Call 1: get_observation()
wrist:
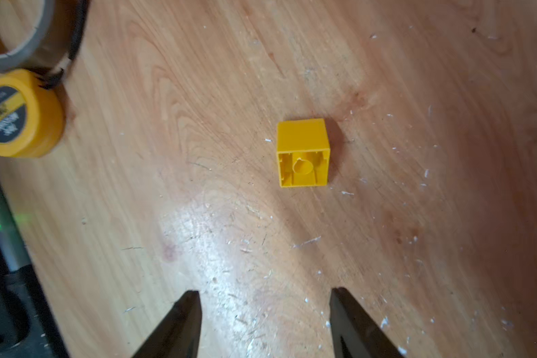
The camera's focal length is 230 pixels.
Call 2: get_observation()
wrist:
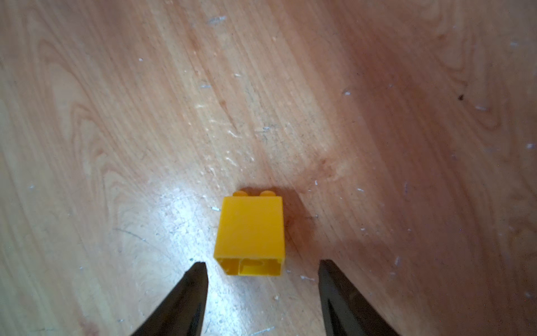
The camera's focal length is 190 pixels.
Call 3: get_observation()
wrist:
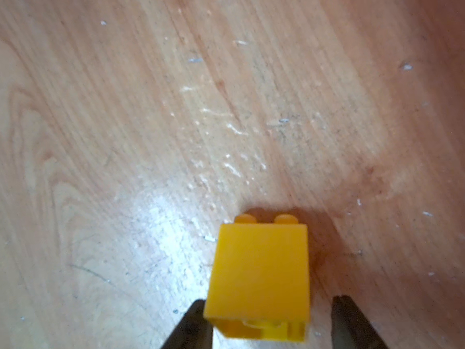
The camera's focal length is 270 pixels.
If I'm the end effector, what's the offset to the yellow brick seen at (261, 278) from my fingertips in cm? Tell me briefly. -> Estimate: 0.4 cm left, 1.9 cm up and 0.3 cm back.
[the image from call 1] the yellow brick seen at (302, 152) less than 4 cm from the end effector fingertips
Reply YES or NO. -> NO
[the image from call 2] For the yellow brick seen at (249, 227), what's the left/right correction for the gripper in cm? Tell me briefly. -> Estimate: 0.7 cm left.
